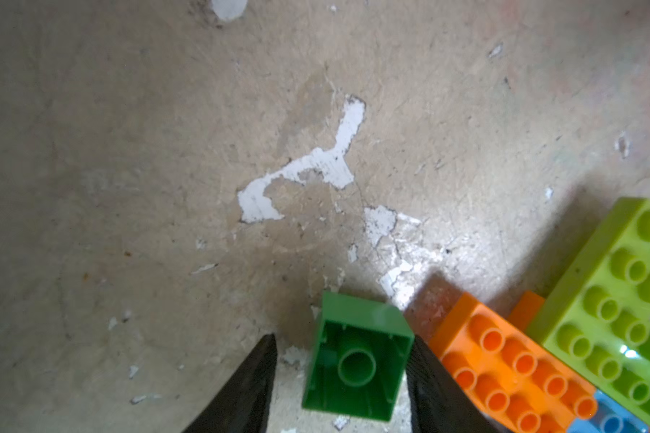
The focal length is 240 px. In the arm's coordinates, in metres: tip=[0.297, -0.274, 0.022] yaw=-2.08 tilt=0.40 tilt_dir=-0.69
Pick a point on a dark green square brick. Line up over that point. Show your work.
Dark green square brick: pixel (356, 369)
Going straight down, the gripper lands at: (343, 350)
Gap right in the image ≈ 0.004 m
Gap up in the image ≈ -0.001 m
Image right, in the arm's axes = (cos(yaw), sin(yaw)) = (cos(-2.08), sin(-2.08)) = (-0.487, -0.873)
Image up, in the arm's axes = (-sin(yaw), cos(yaw)) = (0.873, -0.487)
Move = gap right × image right + gap up × image up = 0.004 × (-0.487, -0.873) + (-0.001) × (0.873, -0.487) = (-0.003, -0.003) m
New position = tip + move = (0.297, -0.274) + (-0.003, -0.003) = (0.294, -0.277) m
Length of the move = √((-0.003)² + (-0.003)²) = 0.004 m
Lined up to begin with (within 0.02 m)? 0.004 < 0.02, so yes
